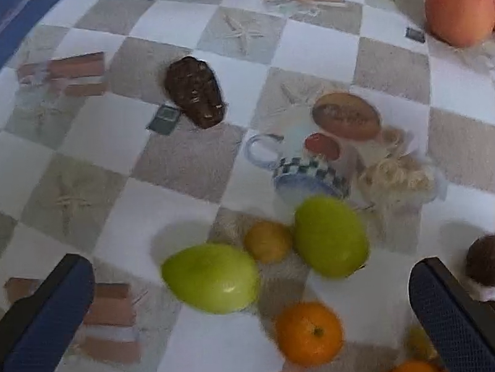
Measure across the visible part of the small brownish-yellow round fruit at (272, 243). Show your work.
Physical size ≈ 2.6 cm
Edge pixels: (252, 225), (285, 255)
Apparent size = √((285 - 252)² + (255 - 225)²) = 45 px
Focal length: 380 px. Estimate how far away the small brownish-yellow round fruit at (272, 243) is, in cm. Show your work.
Distance from the camera = focal length · physical size / apparent size = 380 · 2.6 / 45 = 22.0 cm
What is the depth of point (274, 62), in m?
0.309
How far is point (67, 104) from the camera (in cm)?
28.9
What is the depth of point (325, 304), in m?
0.211
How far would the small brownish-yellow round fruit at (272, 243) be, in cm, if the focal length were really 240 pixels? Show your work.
Distance from the camera = focal length · physical size / apparent size = 240 · 2.6 / 45 = 13.9 cm
